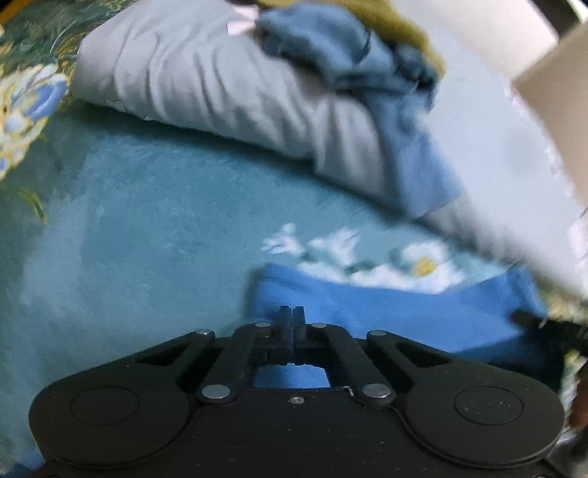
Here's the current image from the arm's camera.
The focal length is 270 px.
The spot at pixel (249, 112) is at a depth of 177 millimeters.
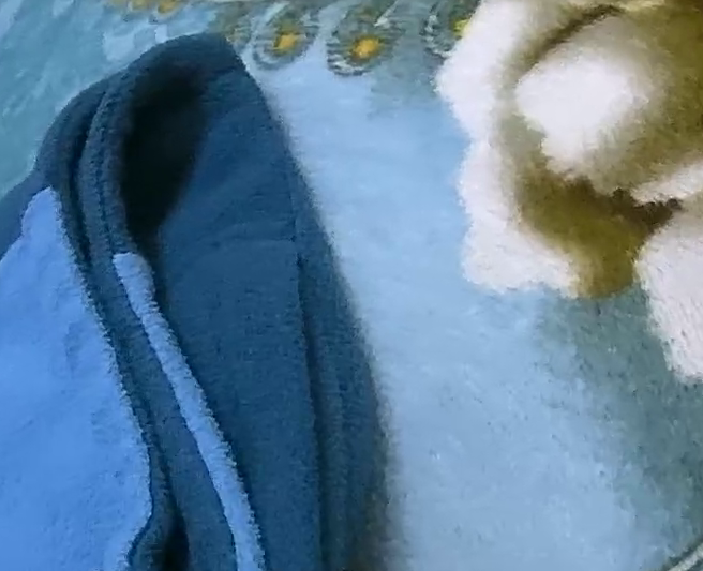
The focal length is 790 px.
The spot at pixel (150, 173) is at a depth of 177 millimeters.
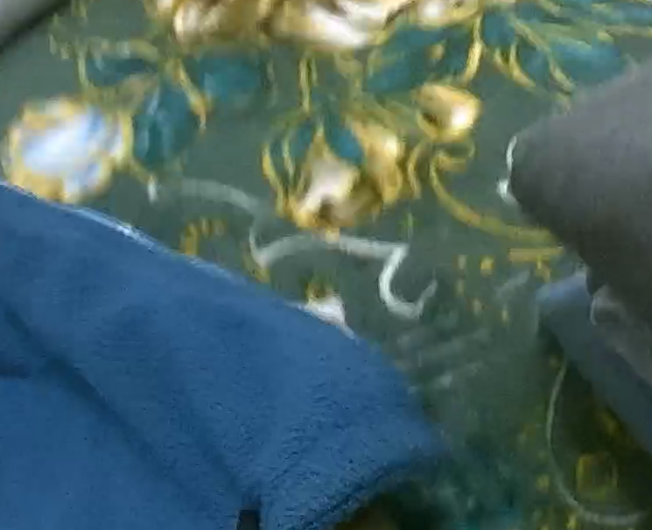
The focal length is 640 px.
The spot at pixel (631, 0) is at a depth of 290 millimeters.
